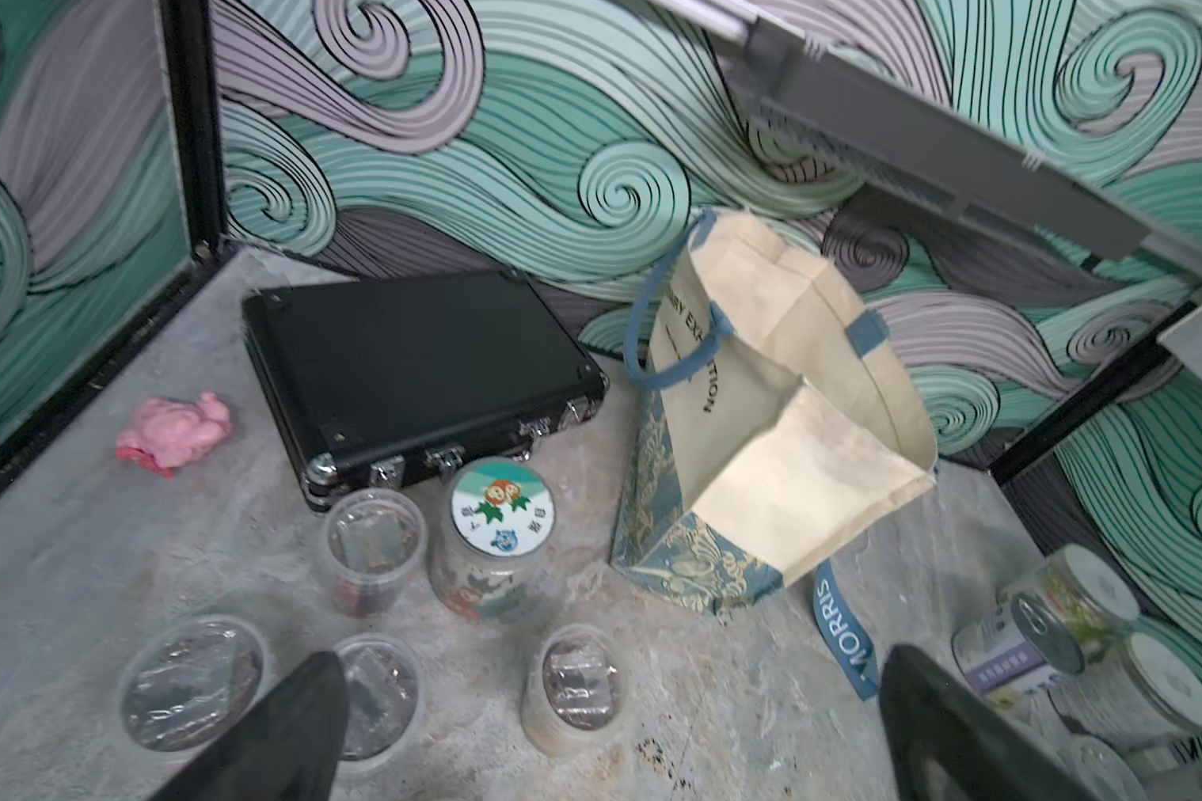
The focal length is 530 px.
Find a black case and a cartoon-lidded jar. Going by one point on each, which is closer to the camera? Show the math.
Black case: at (419, 374), depth ≈ 46.2 cm
Cartoon-lidded jar: at (492, 529), depth ≈ 36.5 cm
Comparison: 36.5 < 46.2
Closer: cartoon-lidded jar
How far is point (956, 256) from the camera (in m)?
0.678
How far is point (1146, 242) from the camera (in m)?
0.638
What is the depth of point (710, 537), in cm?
43.2
